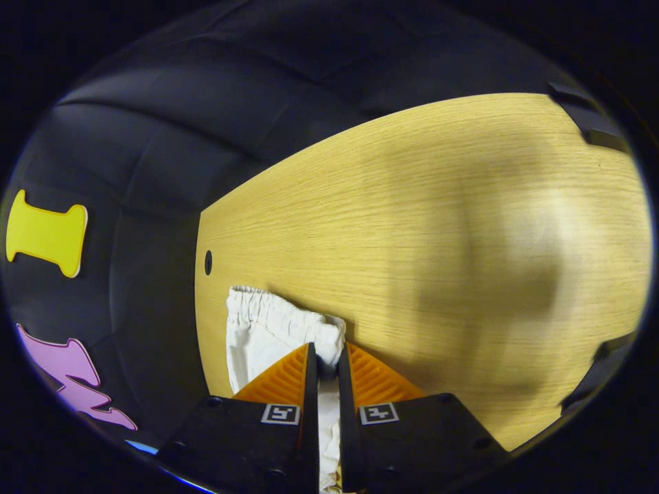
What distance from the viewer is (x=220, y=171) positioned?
54.8 centimetres

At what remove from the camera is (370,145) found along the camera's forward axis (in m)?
0.17

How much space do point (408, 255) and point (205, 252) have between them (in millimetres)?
461

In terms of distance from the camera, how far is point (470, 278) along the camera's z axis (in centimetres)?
10.4

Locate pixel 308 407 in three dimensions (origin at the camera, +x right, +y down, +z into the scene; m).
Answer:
(-0.008, 0.079, 0.070)

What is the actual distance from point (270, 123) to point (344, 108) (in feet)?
0.68

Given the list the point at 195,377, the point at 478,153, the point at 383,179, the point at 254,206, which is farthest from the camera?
the point at 195,377

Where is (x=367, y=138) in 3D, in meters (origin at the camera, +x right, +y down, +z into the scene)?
(0.035, -0.112, 0.176)

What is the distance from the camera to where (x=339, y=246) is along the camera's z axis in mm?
181

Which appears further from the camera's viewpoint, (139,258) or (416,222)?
(139,258)

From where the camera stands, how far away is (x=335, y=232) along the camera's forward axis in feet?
0.61

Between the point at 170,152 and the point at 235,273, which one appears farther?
the point at 170,152

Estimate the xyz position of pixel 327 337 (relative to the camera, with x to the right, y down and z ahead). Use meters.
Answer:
(-0.001, 0.071, 0.140)

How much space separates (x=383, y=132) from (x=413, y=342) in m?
0.19

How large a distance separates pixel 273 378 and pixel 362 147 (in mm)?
210

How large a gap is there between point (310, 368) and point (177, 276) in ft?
1.71

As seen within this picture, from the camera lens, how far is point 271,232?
0.26 metres

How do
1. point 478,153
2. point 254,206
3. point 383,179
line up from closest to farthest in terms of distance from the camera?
1. point 478,153
2. point 383,179
3. point 254,206

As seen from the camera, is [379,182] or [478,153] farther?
[379,182]

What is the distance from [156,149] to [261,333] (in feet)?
1.83

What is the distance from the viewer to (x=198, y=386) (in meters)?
0.39

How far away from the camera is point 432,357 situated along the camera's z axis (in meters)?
0.10

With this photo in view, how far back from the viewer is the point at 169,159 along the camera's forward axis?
1.371 ft
